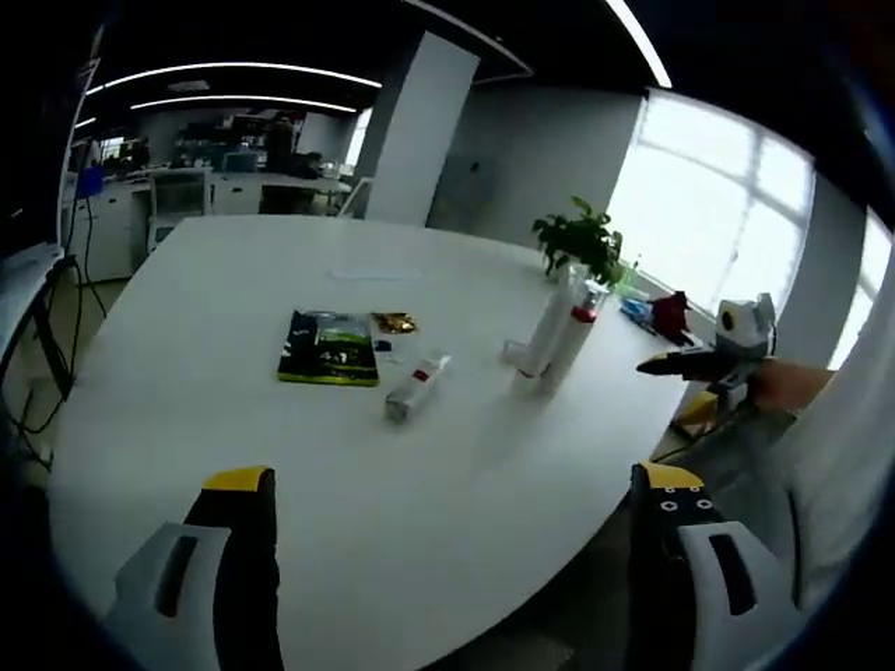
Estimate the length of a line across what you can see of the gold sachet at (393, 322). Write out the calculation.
Actual size ≈ 6.2 cm
Edge pixels: (375, 322), (414, 322)
Size in pixels = 414 − 375 = 39 px
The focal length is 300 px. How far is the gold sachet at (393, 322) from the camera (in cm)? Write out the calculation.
Depth = focal length × actual size ÷ size in pixels = 300 × 6.2 ÷ 39 = 47.7 cm
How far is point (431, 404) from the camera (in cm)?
32.5
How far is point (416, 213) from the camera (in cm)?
298.7
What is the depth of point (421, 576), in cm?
15.8
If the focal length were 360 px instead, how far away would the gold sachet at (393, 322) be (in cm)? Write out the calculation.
Depth = focal length × actual size ÷ size in pixels = 360 × 6.2 ÷ 39 = 57.2 cm
